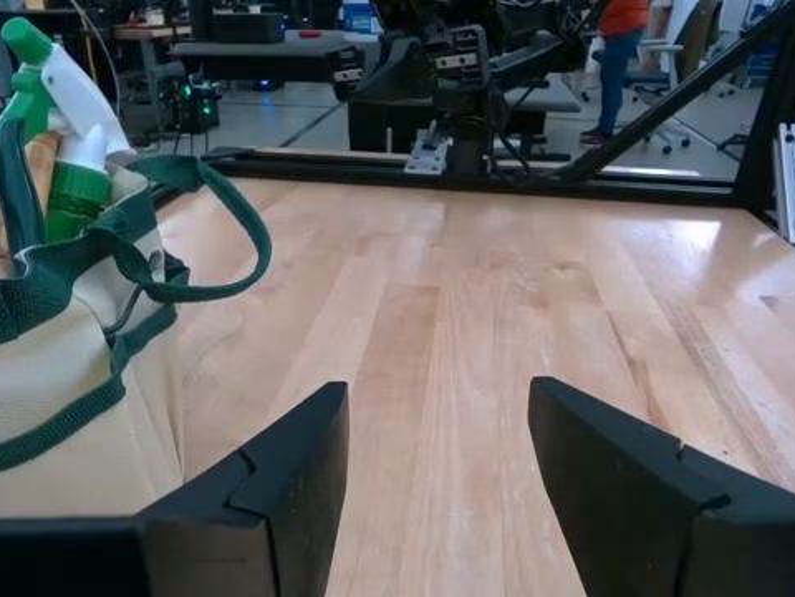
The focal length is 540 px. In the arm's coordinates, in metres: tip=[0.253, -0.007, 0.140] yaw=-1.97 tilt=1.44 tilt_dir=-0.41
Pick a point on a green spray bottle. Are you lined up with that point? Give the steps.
Green spray bottle: at (77, 194)
Where the gripper would land if lowered vertically: below the image
Gap right in the image ≈ -0.169 m
Gap up in the image ≈ 0.183 m
Image right, in the arm's axes = (cos(yaw), sin(yaw)) = (cos(-1.97), sin(-1.97)) = (-0.389, -0.921)
Image up, in the arm's axes = (-sin(yaw), cos(yaw)) = (0.921, -0.389)
Move = gap right × image right + gap up × image up = -0.169 × (-0.389, -0.921) + 0.183 × (0.921, -0.389) = (0.234, 0.084) m
Target = tip + move = (0.253, -0.007) + (0.234, 0.084) = (0.487, 0.077) m
Distance to move = √(0.234² + 0.084²) = 0.249 m
Lined up (within 0.02 m)? 0.249 ≥ 0.02, so no
